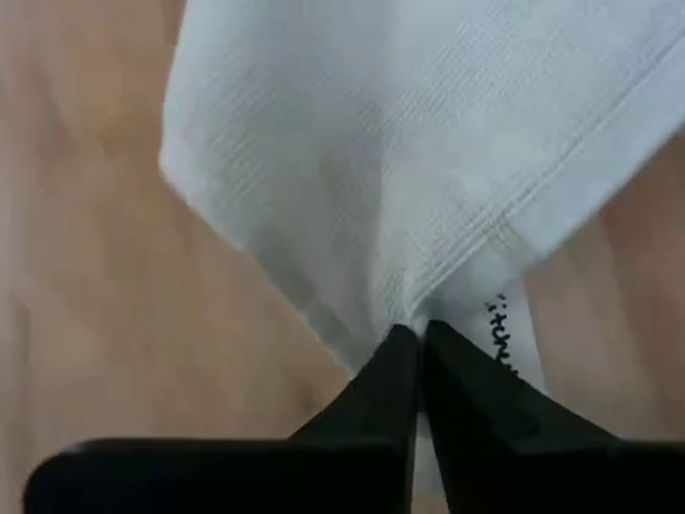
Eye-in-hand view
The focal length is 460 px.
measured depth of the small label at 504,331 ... 3.9 in
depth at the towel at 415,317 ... 3.9 in
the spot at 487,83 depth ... 4.0 in
